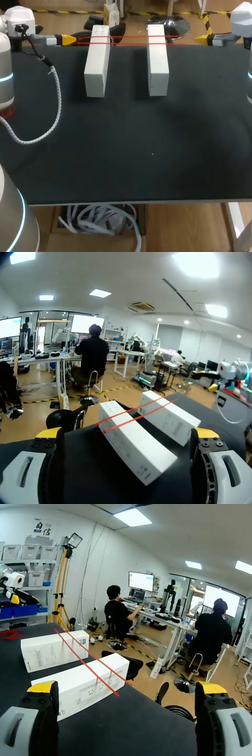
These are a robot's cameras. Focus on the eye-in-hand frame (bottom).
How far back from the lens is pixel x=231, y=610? Roughly 1.31 m.
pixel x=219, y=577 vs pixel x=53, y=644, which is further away Looks like pixel x=219, y=577.
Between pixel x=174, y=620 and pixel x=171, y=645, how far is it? About 0.38 m apart.
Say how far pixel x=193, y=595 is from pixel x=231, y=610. About 4.24 m.
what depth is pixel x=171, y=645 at About 1.79 m.
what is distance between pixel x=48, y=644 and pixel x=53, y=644 My estimate is 0.02 m.
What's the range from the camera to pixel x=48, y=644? The camera is 0.36 m from pixel x=48, y=644.
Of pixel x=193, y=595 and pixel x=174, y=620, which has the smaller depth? Pretty sure it's pixel x=174, y=620.
